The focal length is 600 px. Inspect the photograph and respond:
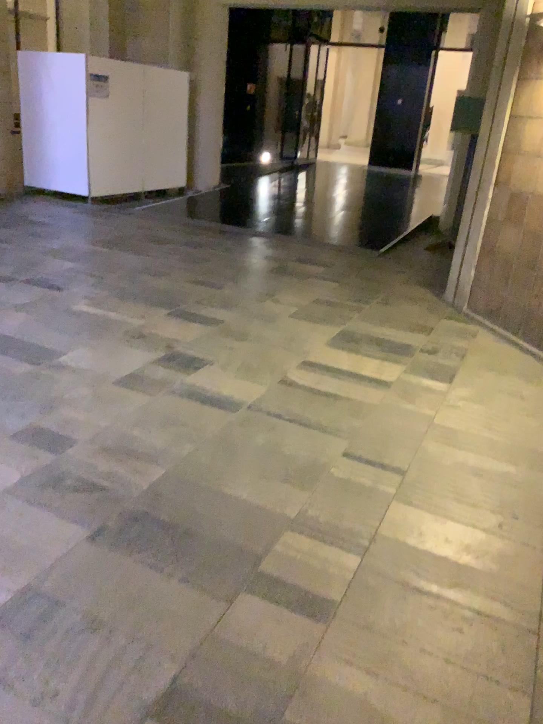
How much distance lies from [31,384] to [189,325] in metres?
1.36

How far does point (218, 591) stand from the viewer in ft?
6.47

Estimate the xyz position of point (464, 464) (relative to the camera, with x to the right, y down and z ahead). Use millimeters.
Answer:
(920, 522, 2863)

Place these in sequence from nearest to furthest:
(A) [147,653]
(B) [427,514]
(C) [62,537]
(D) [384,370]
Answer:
(A) [147,653]
(C) [62,537]
(B) [427,514]
(D) [384,370]

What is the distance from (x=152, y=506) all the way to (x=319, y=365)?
1.78 meters

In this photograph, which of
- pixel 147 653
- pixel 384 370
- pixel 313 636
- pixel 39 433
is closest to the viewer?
pixel 147 653

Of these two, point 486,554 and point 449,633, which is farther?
point 486,554

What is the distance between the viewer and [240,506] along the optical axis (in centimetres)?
239

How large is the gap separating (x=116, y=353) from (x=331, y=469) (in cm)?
167

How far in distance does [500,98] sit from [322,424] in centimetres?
301

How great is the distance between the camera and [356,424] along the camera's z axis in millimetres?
3148

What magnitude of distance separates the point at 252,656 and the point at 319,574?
1.38ft

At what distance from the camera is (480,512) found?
2504mm

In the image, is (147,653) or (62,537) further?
(62,537)

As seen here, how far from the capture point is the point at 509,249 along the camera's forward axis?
459cm

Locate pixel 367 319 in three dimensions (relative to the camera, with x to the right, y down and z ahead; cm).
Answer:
(77, -27, 477)

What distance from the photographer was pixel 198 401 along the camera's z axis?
127 inches

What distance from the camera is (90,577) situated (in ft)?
6.48

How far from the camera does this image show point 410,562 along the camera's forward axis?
2168mm

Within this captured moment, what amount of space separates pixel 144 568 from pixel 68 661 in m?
0.40

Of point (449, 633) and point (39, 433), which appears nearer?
point (449, 633)

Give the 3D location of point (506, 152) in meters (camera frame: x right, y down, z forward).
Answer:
(1.77, -1.51, 4.52)

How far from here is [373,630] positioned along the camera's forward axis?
6.13 feet
